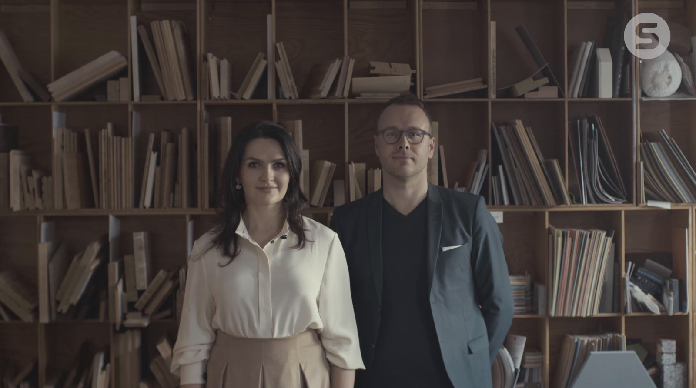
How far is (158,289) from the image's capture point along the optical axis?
9.02ft

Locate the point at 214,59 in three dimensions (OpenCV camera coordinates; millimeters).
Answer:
(-729, -735, 2676)

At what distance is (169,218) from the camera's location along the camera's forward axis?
2.97m

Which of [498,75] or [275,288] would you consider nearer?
[275,288]

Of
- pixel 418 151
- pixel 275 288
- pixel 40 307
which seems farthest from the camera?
pixel 40 307

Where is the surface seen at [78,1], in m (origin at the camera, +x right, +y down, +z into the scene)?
(-1.60, -1.15, 2.91)

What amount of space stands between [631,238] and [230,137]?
2.50 meters

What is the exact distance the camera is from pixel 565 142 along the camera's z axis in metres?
2.74

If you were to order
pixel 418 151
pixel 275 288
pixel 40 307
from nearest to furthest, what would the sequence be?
pixel 275 288, pixel 418 151, pixel 40 307

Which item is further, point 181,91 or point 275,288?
point 181,91

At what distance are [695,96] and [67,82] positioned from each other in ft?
11.5

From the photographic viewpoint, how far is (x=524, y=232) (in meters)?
3.04

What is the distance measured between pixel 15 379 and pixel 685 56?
4.30 metres

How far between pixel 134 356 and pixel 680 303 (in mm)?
3089

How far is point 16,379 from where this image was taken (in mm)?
2779

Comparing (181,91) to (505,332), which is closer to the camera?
(505,332)

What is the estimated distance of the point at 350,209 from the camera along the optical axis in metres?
2.10

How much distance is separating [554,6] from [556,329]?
6.49ft

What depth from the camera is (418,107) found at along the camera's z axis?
80.4 inches

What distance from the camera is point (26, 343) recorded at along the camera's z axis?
9.77 feet

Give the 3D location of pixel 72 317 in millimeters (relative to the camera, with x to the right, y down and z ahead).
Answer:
(-1542, 695, 2744)

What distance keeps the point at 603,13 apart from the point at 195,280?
2841 millimetres

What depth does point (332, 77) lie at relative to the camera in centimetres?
266
